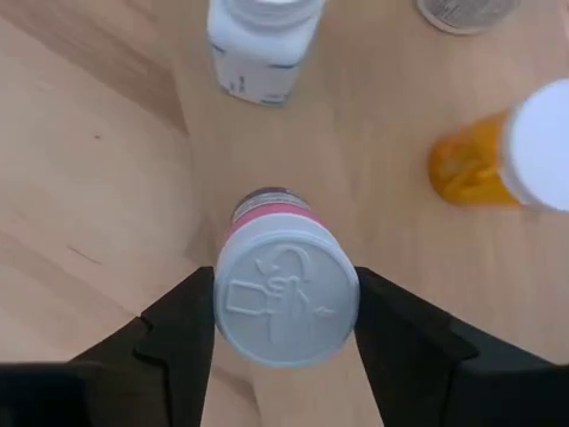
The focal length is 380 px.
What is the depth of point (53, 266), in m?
0.237
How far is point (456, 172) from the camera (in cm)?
16.8
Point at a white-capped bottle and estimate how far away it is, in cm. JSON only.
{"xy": [260, 30], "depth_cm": 12.3}
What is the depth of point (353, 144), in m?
0.191
